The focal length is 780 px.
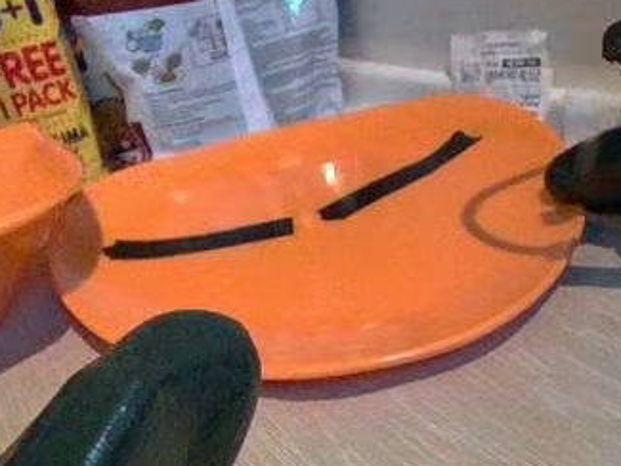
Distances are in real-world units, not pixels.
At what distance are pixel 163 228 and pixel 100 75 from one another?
136 mm

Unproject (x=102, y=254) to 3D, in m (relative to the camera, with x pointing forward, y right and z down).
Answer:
(0.363, -0.091, 0.010)

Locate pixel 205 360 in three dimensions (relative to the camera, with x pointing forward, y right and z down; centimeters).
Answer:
(8.7, -1.1, 1.4)

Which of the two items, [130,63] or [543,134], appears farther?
[130,63]

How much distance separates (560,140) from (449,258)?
10.0 centimetres

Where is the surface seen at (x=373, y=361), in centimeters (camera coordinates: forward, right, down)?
(24.3, 2.0, 4.0)

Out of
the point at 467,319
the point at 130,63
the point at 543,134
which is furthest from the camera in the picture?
the point at 130,63

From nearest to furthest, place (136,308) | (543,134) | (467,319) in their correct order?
(467,319), (136,308), (543,134)

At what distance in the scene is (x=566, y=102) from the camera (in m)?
0.388

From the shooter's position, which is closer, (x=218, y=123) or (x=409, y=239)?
(x=409, y=239)

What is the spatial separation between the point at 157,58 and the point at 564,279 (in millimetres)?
281

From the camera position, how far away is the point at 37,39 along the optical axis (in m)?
0.451

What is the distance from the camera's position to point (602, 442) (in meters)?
0.201

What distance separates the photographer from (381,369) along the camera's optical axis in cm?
25.3

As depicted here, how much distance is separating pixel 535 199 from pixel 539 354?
0.321 ft

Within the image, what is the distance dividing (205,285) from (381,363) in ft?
0.348

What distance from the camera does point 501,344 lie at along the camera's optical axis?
0.829ft

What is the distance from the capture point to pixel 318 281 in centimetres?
30.9

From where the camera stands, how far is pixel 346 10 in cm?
53.9

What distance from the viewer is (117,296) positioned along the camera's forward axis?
0.320 metres

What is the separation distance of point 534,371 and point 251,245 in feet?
0.523

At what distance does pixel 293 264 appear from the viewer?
329 millimetres

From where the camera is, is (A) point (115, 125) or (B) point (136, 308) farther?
(A) point (115, 125)
